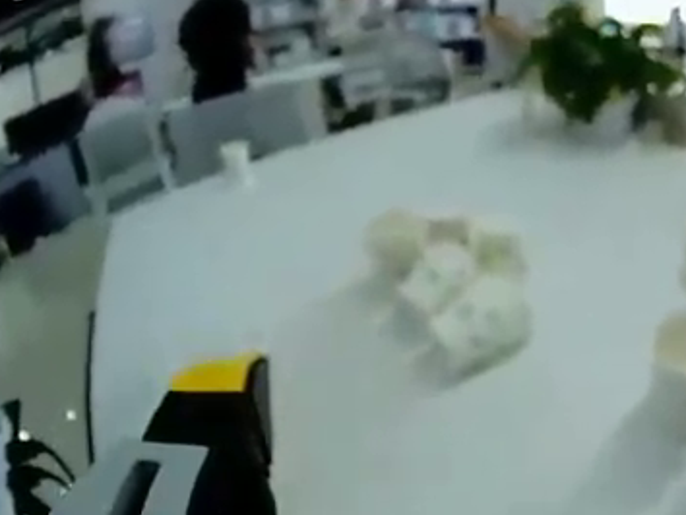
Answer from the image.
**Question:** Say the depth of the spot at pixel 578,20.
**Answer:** 66.8 centimeters.

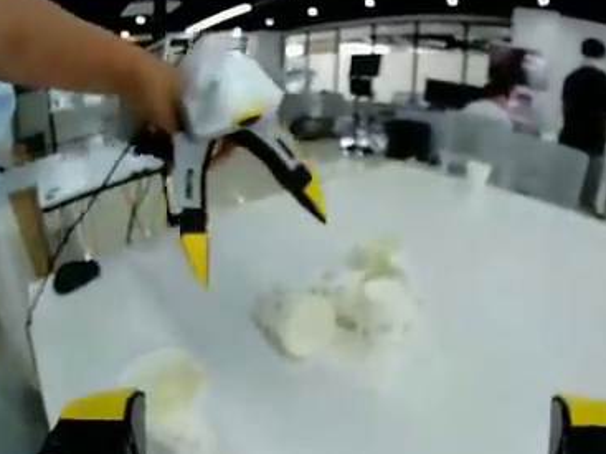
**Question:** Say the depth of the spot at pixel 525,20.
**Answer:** 355.4 centimeters.

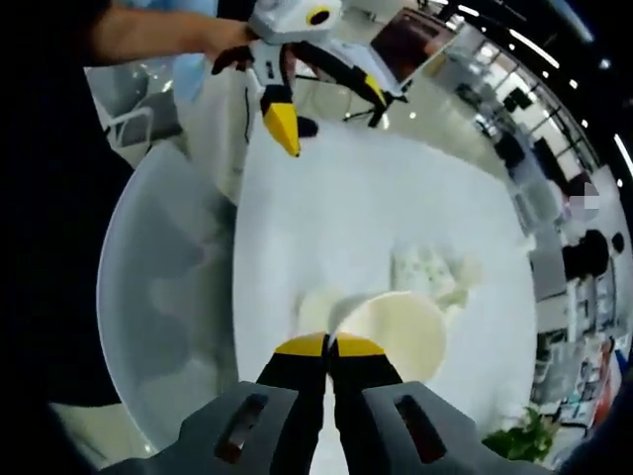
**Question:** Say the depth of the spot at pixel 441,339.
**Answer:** 10.2 centimeters.

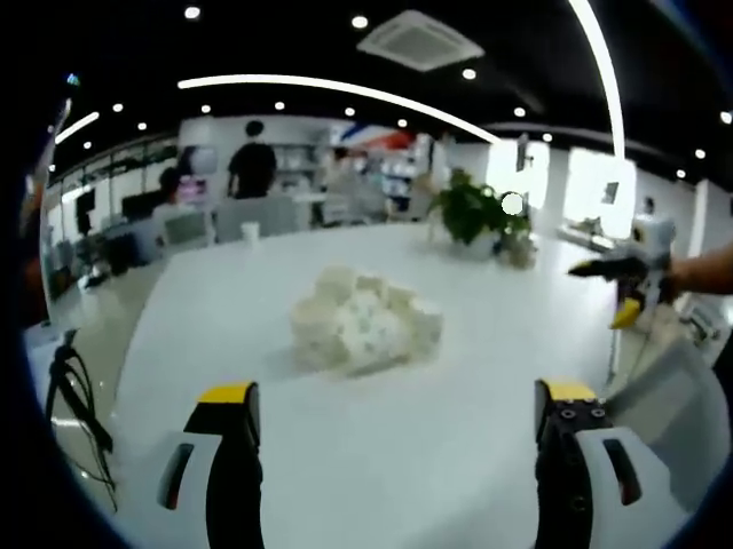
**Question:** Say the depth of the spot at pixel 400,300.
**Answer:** 39.2 centimeters.

